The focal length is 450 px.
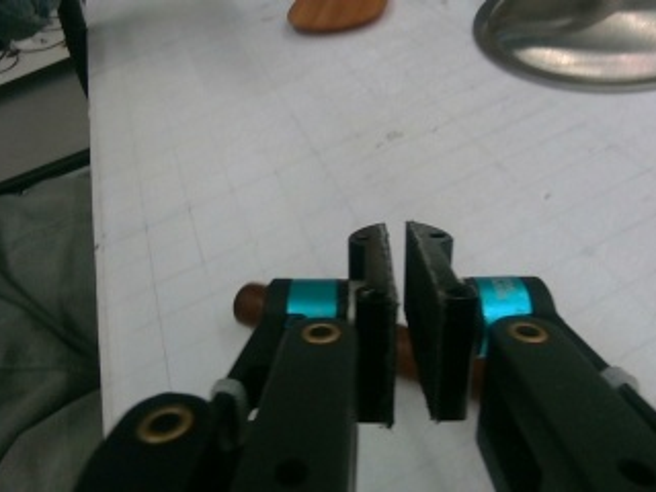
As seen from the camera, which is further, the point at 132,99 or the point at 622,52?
the point at 132,99

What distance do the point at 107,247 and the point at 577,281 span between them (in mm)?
213

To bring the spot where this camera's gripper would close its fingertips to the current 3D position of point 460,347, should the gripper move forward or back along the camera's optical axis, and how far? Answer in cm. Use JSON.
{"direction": "back", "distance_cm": 3.8}

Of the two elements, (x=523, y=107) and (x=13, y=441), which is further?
(x=13, y=441)

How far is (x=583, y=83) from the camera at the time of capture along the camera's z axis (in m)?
0.221

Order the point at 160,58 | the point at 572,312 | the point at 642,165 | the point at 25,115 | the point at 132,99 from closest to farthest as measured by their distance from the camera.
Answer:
the point at 572,312 < the point at 642,165 < the point at 132,99 < the point at 160,58 < the point at 25,115

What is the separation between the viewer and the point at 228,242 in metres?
0.211

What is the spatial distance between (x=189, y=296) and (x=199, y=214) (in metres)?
0.049

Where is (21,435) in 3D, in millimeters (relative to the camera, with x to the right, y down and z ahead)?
(-169, 105, 254)

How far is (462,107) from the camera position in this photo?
0.766 ft

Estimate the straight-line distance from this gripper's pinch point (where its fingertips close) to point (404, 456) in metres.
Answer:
0.066

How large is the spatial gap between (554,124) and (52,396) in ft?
1.062

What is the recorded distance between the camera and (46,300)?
1.058ft

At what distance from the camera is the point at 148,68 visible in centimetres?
34.1

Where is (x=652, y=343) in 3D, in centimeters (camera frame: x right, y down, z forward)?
(10.7, 3.2, 14.0)

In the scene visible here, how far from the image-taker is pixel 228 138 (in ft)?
0.863

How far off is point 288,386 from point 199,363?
0.427 feet

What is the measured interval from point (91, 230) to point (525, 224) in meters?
0.304

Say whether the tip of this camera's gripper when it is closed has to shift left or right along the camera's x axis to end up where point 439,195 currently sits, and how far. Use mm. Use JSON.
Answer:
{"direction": "right", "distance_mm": 36}

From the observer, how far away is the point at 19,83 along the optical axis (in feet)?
6.322

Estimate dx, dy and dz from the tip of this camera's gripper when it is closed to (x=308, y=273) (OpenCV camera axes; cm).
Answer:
(-2.3, 0.6, 7.8)

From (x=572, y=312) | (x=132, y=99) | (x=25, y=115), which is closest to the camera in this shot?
(x=572, y=312)

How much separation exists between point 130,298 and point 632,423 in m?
0.198

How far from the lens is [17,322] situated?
296 mm

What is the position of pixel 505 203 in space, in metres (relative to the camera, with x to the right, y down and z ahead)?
(0.077, -0.018, 0.188)

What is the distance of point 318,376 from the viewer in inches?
2.26

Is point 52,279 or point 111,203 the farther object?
point 52,279
